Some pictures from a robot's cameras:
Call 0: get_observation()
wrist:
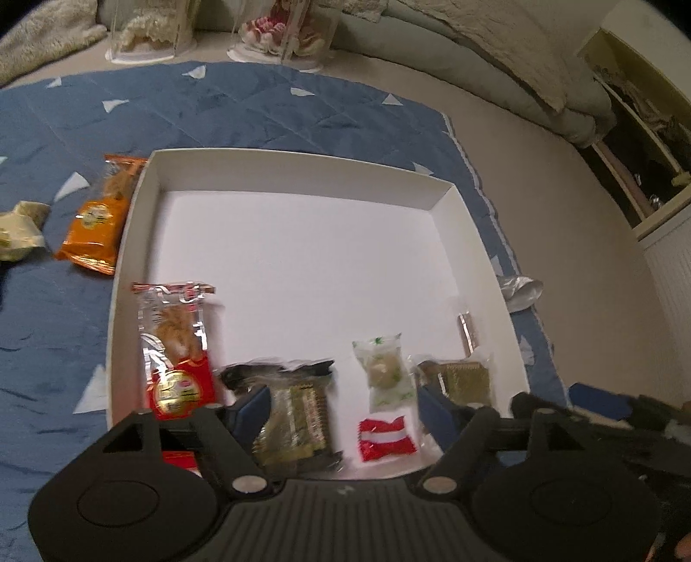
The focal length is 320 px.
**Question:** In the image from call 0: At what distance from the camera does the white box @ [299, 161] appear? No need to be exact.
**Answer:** About 282 mm.

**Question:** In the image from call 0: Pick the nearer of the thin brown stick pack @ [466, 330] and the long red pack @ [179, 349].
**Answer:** The long red pack.

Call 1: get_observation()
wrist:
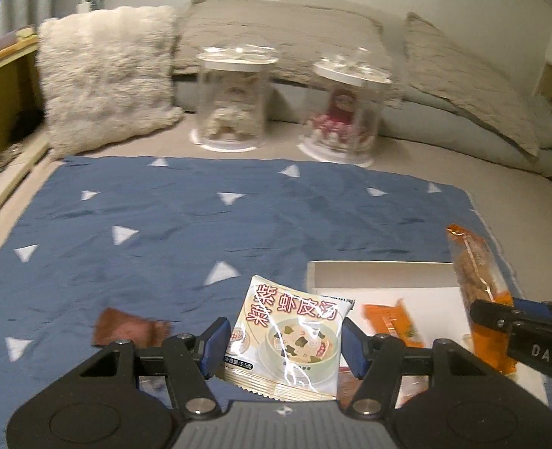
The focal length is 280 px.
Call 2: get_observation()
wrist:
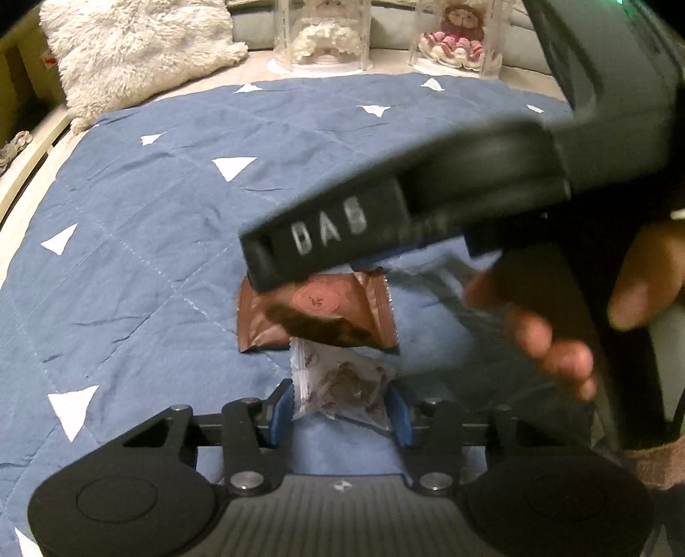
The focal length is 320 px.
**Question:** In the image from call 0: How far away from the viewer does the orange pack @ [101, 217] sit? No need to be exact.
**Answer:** About 209 mm.

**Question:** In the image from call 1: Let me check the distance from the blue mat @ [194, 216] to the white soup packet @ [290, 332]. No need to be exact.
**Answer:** About 338 mm.

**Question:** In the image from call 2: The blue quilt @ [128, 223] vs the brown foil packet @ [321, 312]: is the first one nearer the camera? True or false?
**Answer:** False.

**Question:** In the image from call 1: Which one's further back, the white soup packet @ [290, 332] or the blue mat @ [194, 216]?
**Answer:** The blue mat.

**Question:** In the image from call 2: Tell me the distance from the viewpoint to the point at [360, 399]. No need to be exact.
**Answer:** About 150 mm.

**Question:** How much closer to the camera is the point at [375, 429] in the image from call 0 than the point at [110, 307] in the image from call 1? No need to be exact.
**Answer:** 60 mm.

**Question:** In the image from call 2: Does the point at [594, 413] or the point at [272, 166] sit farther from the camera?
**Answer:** The point at [272, 166].

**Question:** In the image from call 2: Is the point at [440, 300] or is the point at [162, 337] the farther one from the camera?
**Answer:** The point at [440, 300].

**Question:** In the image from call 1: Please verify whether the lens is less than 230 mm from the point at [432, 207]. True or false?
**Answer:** False.

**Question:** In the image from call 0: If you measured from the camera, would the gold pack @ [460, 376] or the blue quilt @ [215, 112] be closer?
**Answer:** The gold pack.

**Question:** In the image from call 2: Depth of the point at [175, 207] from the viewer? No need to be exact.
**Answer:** About 224 mm.

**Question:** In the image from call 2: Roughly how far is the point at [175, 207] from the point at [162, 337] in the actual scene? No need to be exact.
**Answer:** About 118 mm.

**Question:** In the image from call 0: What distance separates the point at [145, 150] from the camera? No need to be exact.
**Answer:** About 270 mm.

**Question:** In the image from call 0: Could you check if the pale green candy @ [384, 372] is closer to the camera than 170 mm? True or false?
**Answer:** False.

